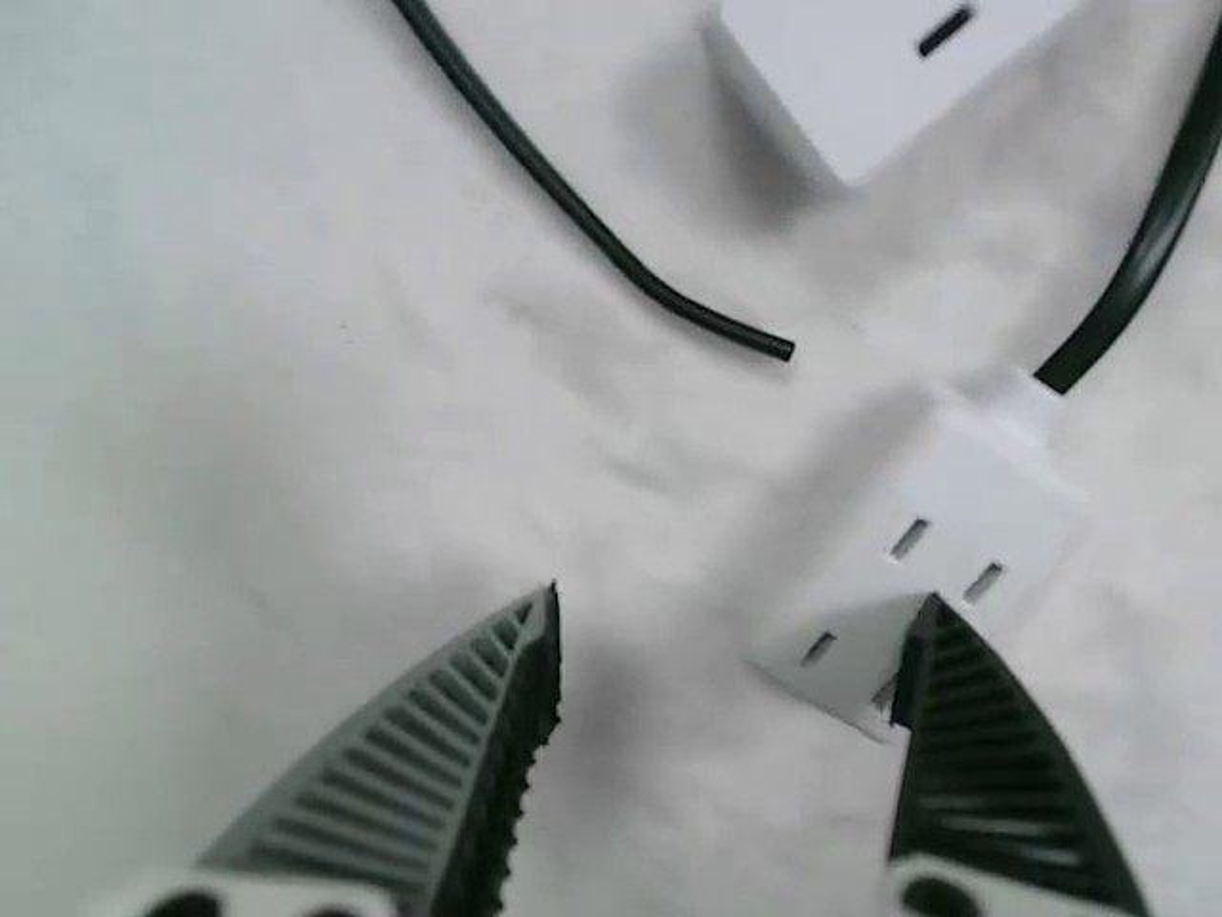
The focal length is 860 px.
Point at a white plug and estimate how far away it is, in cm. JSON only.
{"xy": [965, 516], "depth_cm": 13.2}
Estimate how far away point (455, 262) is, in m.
0.13
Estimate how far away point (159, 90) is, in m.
0.13
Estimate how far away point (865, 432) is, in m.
0.13
